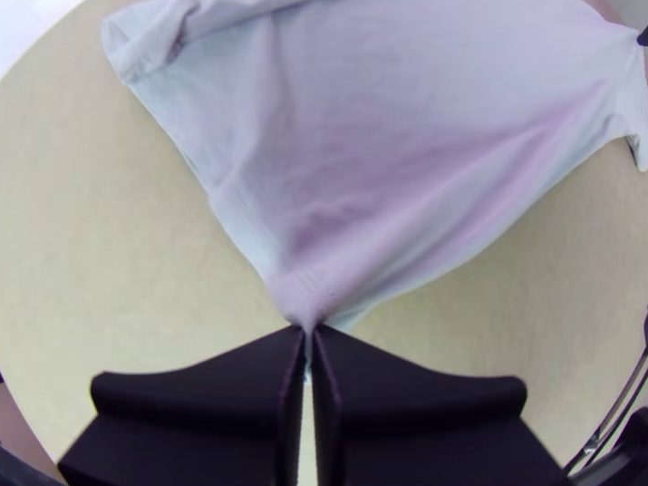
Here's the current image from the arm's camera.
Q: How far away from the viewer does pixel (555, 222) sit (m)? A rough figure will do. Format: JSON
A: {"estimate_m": 0.21}
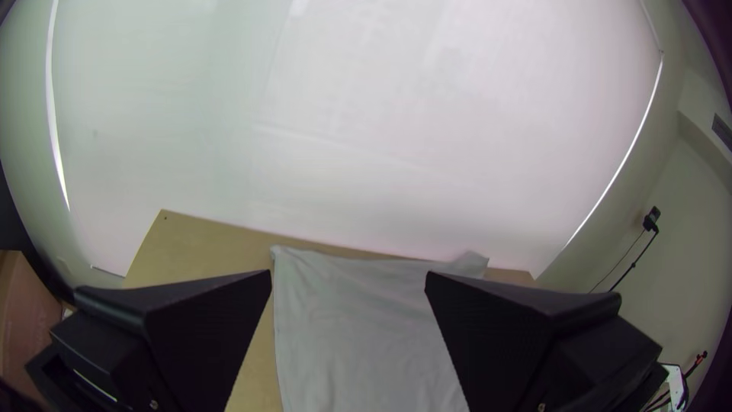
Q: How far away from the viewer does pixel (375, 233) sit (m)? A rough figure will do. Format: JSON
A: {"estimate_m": 0.63}
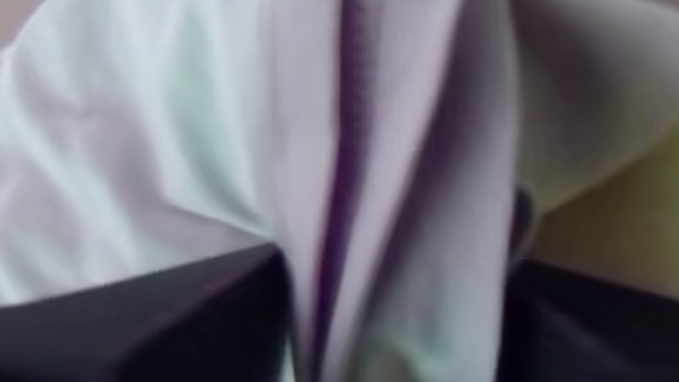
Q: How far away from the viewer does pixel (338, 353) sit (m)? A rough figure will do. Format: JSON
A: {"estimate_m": 0.09}
